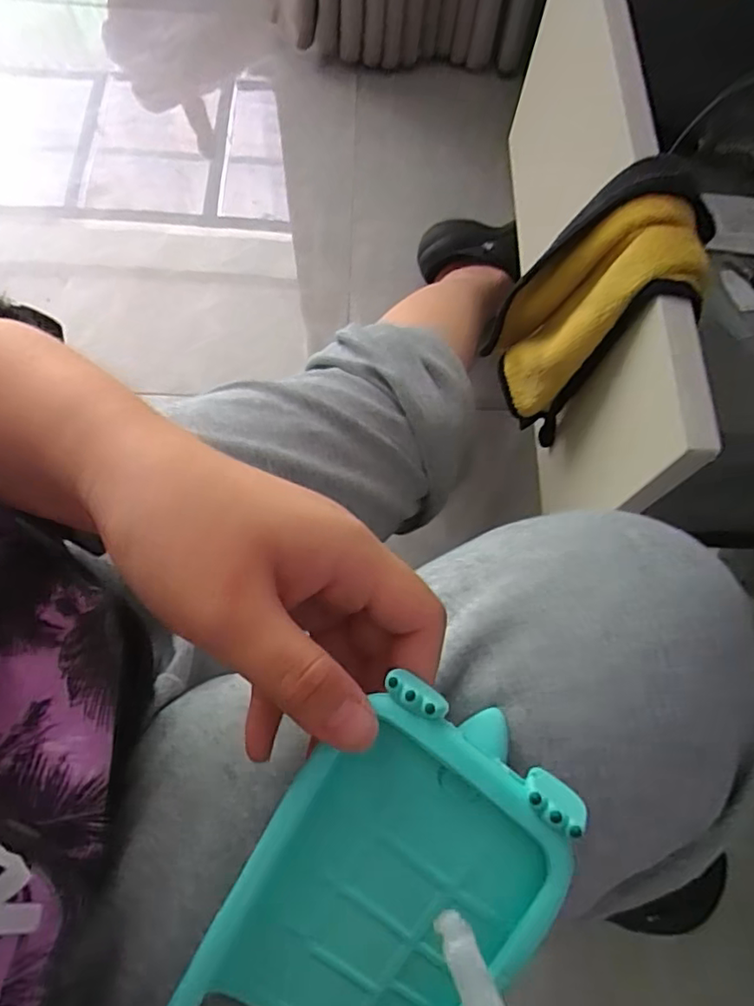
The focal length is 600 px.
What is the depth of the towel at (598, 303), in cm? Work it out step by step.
Edge pixels: (501, 389), (706, 207)
Actual size ≈ 18.5 cm
Size in pixels = √((706 − 501)² + (389 − 207)²) = 274 px
Depth = focal length × actual size ÷ size in pixels = 600 × 18.5 ÷ 274 = 40.5 cm
